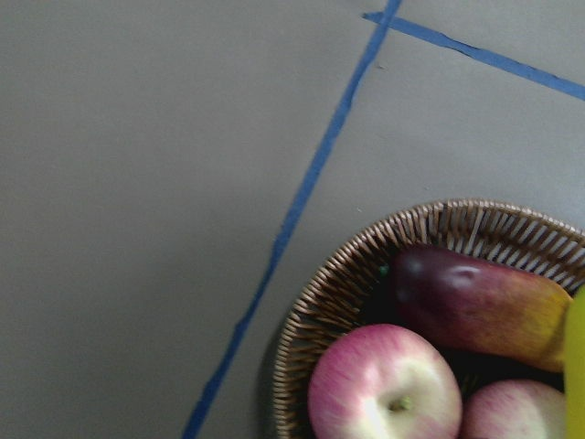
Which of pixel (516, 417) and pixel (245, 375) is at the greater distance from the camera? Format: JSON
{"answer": "pixel (245, 375)"}

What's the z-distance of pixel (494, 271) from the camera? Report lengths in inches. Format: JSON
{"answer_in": 9.5}

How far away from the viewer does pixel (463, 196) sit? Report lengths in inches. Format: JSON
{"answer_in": 12.0}

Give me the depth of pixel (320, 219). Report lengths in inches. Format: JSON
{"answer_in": 12.2}

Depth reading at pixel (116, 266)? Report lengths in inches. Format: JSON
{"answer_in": 12.5}

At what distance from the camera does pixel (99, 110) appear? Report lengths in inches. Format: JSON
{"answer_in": 13.1}

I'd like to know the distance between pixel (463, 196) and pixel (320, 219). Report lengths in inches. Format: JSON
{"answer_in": 4.1}

